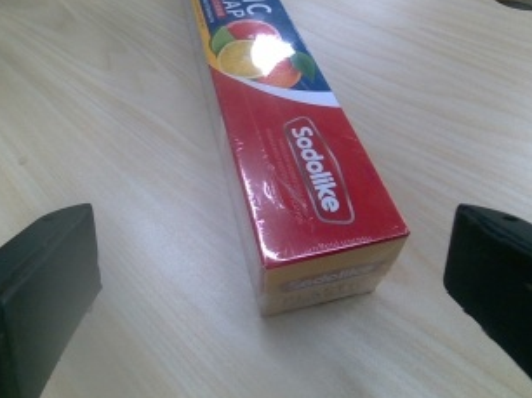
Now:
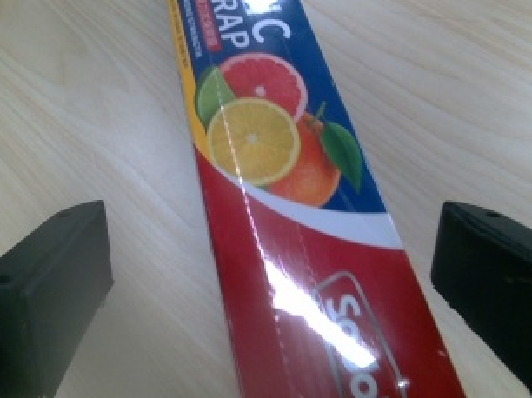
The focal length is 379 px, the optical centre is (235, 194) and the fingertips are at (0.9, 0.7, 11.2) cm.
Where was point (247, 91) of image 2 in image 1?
[243, 36]
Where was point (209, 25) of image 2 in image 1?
[218, 6]
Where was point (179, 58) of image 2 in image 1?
[199, 24]
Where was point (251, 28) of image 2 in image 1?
[246, 8]
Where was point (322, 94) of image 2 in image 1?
[291, 39]
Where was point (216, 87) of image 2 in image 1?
[223, 35]
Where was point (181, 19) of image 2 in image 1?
[200, 5]
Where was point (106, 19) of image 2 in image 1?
[141, 32]
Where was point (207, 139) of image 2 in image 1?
[217, 60]
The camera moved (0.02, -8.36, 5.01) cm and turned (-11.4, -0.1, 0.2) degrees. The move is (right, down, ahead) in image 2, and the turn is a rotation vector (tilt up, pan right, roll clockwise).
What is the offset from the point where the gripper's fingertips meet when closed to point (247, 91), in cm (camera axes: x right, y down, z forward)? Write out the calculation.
Same point in image 1: (243, 36)
Lens distortion: small
Without the rotation = (243, 36) rotated by (11.4, 0.1, -0.2) degrees = (244, -62)
Parallax in y = -62 - 91 = -153 px
Pixels from centre = -62 - 194 = -256 px
Depth = (focal length * move down - pixels from centre * move ahead) / parallax = (379 * (-8.36) - (-256) * 5.01) / (-153) = (-3168.44 - (-1282.56)) / (-153) = -1885.88 / (-153) = 12.3 cm
Right of the camera = (x - centre x) * depth / focal length = (247 - 235) * 12.3 / 379 = 0.4 cm
Down from the camera = (y - centre y) * depth / focal length = (91 - 194) * 12.3 / 379 = -3.3 cm
From the fingertips = (right, down, depth) - fingertips = (0.4, -3.3, 12.3) - (0.9, 0.7, 11.2) = (-0.5, -4.0, 1.1) cm
Between the fingers? no
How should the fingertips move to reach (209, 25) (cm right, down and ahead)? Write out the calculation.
Same point in image 1: (218, 6)
Lens distortion: small
Without the rotation = (218, 6) rotated by (11.4, 0.1, -0.2) degrees = (216, -100)
Parallax in y = -100 - 25 = -125 px
Pixels from centre = -100 - 194 = -294 px
Depth = (focal length * move down - pixels from centre * move ahead) / parallax = (379 * (-8.36) - (-294) * 5.01) / (-125) = (-3168.44 - (-1472.94)) / (-125) = -1695.5 / (-125) = 13.6 cm
Right of the camera = (x - centre x) * depth / focal length = (209 - 235) * 13.6 / 379 = -0.9 cm
Down from the camera = (y - centre y) * depth / focal length = (25 - 194) * 13.6 / 379 = -6.1 cm
From the fingertips = (right, down, depth) - fingertips = (-0.9, -6.1, 13.6) - (0.9, 0.7, 11.2) = (-1.8, -6.8, 2.4) cm
Between the fingers? no
